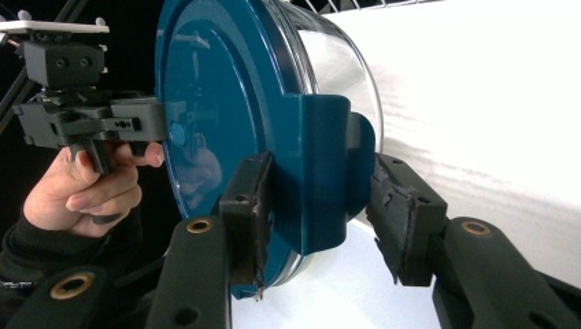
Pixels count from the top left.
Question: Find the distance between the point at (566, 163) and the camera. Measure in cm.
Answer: Looks like 26.4 cm.

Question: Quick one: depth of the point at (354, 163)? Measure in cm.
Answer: 9.9 cm, roughly.

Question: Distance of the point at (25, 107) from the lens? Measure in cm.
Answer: The camera is 20.6 cm from the point at (25, 107).

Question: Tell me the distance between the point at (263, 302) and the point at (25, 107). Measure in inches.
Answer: 14.1 in

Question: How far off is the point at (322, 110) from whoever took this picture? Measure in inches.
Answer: 3.4 in, roughly.

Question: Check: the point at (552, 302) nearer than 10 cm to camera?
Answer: yes

